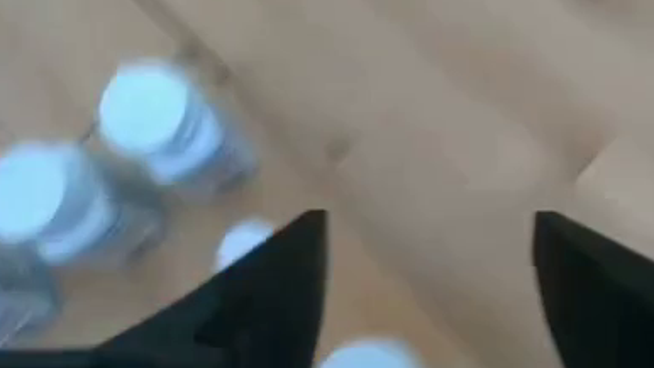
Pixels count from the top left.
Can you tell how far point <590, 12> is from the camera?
33.9 cm

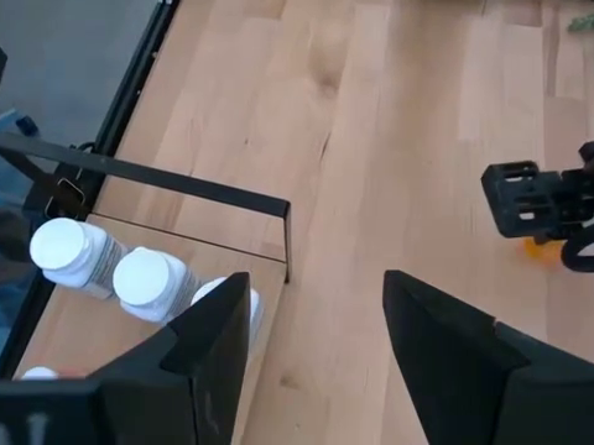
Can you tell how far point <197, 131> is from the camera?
46.7 cm

